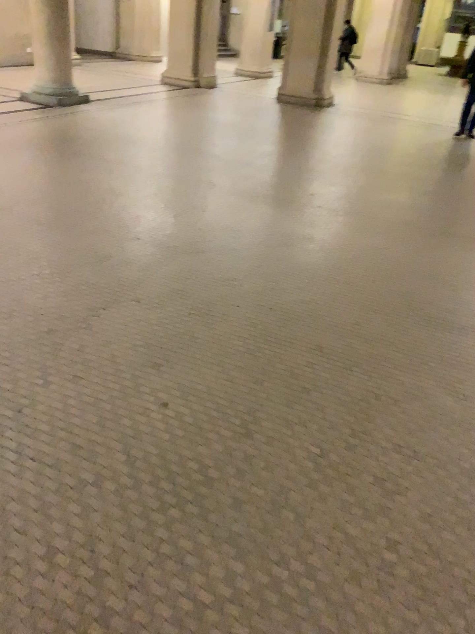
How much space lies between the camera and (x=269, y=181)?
197 inches

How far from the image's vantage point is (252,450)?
6.10 feet

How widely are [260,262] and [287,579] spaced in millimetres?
2144

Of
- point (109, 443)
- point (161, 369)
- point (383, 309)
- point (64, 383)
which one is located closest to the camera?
point (109, 443)

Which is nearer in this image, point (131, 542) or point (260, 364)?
point (131, 542)

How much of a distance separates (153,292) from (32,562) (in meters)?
1.61

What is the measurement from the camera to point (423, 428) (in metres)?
2.06

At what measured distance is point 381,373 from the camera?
7.71 feet

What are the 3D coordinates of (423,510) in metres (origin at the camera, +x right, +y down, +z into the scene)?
(0.60, 0.65, 1.70)

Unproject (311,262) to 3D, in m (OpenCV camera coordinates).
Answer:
(0.49, -0.31, 3.40)

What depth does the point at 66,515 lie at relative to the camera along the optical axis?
61.2 inches

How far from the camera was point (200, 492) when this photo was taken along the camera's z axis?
1677mm

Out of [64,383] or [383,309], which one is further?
[383,309]

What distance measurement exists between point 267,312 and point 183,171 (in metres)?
2.69

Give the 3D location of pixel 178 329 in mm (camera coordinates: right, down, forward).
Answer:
(-280, 92, 2518)

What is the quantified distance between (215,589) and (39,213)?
10.0 ft

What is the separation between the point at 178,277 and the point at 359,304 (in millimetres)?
1031

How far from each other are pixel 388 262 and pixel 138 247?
1.65 metres

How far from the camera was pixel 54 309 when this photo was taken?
259 centimetres

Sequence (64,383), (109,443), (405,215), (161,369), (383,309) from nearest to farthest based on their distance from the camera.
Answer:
(109,443) < (64,383) < (161,369) < (383,309) < (405,215)

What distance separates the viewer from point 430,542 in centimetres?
160

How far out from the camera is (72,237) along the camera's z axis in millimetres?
3381

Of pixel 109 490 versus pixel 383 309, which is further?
pixel 383 309
